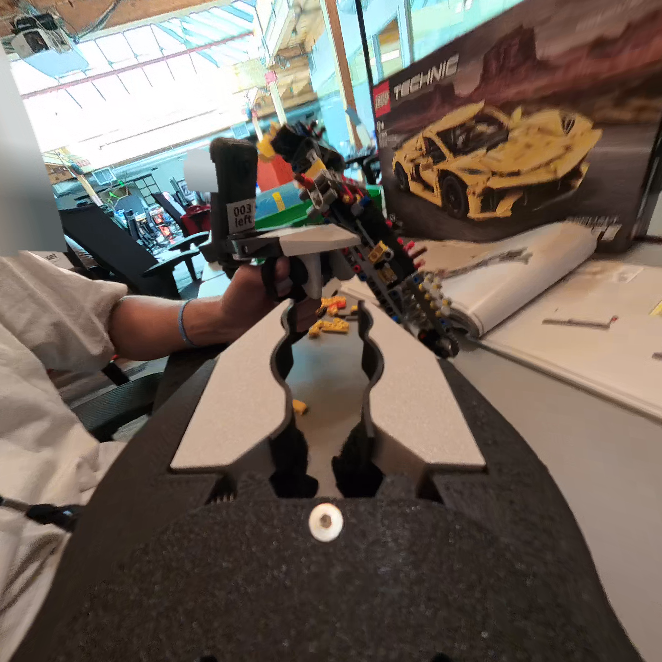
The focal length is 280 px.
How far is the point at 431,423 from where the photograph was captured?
7.2 cm

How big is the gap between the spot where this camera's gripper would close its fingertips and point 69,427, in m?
0.324

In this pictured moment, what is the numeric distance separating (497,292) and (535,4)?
0.976 feet

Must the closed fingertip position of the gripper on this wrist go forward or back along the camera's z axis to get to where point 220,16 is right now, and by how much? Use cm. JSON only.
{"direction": "forward", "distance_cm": 441.0}

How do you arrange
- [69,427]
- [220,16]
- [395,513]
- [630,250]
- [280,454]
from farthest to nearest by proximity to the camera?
[220,16]
[630,250]
[69,427]
[280,454]
[395,513]

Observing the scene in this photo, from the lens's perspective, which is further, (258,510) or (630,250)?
(630,250)

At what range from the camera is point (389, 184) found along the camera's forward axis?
1.799 ft

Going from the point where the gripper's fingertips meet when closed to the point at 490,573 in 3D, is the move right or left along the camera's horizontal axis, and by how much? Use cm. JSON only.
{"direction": "right", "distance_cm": 2.6}

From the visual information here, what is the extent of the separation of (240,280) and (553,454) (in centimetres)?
27.7

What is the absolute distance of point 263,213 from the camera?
121.6 centimetres

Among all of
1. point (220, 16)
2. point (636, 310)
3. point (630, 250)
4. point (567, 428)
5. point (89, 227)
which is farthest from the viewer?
point (220, 16)

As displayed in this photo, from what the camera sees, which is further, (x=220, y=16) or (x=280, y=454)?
(x=220, y=16)

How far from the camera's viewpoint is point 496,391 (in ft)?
0.735

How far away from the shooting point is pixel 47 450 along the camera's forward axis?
0.823 feet

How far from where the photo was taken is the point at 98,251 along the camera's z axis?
3.690 feet

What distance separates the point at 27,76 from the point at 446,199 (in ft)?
21.152

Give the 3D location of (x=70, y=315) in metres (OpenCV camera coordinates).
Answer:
(-0.326, -0.020, 0.347)

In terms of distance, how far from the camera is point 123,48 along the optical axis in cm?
442.4

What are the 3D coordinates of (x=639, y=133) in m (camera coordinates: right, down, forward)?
(0.297, -0.191, 0.268)

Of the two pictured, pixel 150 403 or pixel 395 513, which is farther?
pixel 150 403

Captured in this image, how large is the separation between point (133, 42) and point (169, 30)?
58.8cm

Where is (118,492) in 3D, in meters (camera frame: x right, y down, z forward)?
(-0.044, 0.034, 0.058)

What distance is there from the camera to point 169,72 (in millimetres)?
4943

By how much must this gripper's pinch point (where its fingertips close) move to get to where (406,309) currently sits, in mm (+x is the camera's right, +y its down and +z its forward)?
(62, -3, 73)

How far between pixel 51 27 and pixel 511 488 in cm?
536.7

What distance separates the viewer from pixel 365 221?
220 millimetres

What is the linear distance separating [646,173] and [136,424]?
0.677m
